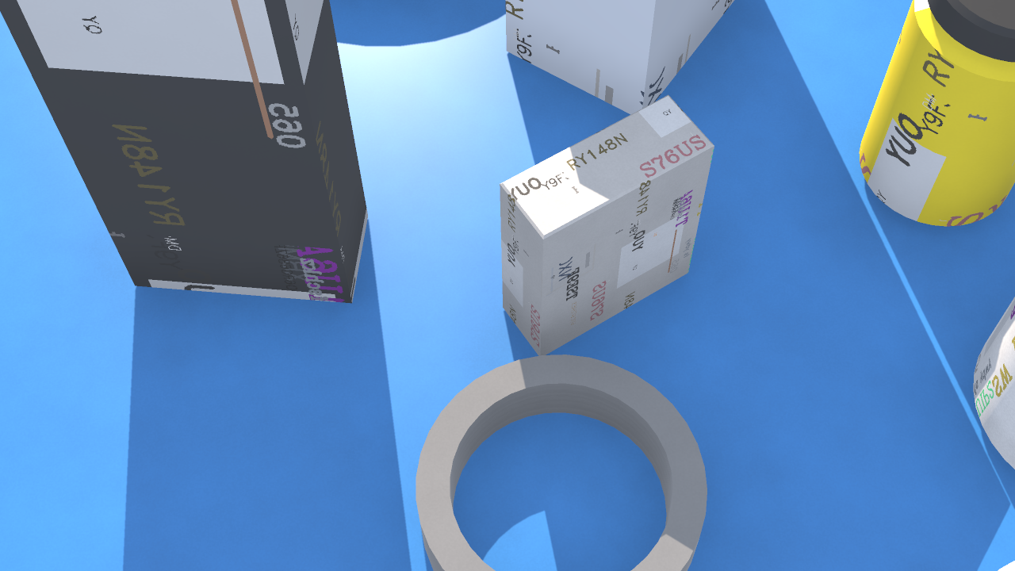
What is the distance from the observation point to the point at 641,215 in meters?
0.46

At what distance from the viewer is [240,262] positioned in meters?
0.49

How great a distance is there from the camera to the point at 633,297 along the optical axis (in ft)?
1.66

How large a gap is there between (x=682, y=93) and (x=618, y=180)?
5.51 inches

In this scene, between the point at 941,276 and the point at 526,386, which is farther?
the point at 941,276

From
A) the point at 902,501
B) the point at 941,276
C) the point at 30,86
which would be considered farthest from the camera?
the point at 30,86

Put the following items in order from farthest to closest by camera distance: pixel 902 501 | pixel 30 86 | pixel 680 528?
pixel 30 86 > pixel 902 501 > pixel 680 528

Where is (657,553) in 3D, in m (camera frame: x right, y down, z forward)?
(0.050, 0.088, 0.435)

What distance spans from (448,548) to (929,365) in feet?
0.65

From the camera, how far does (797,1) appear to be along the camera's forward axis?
59.2cm

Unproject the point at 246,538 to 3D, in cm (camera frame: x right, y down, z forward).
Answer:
(-9.2, 8.9, 46.4)

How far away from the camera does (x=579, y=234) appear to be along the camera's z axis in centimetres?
44.0

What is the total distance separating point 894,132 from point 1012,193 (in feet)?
0.24

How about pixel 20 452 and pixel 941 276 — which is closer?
pixel 20 452

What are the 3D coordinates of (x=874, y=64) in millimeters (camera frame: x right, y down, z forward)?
(160, -96, 572)

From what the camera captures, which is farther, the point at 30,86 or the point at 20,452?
the point at 30,86

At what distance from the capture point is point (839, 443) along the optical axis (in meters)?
0.48

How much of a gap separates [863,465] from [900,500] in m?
0.02

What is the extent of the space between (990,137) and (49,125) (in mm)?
379

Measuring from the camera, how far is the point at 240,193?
17.84 inches

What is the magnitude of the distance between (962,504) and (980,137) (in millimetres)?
131

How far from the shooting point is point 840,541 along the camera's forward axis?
461mm

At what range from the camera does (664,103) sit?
455mm
